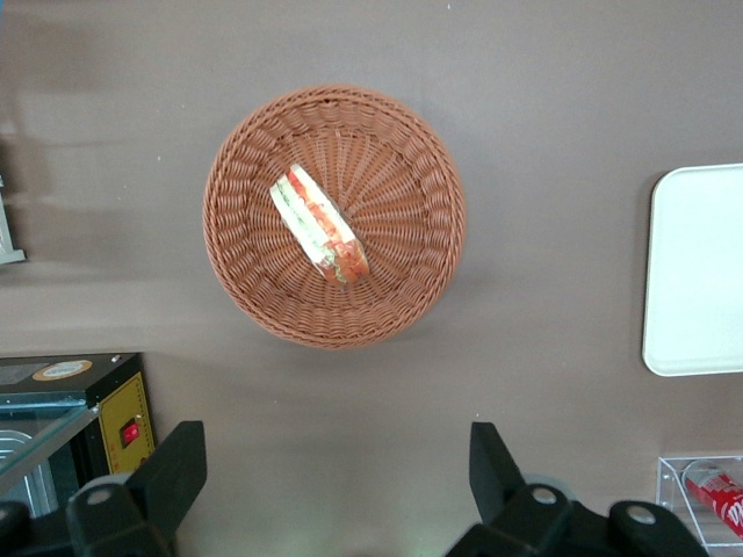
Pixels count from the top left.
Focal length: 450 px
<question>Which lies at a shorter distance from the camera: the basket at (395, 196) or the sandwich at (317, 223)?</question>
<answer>The sandwich</answer>
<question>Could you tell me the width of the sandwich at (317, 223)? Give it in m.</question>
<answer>0.053 m</answer>
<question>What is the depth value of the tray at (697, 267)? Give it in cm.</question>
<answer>56.2 cm</answer>
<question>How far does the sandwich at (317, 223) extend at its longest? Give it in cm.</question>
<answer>14.7 cm</answer>
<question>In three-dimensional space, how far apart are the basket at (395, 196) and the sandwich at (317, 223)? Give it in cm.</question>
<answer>12.0 cm</answer>
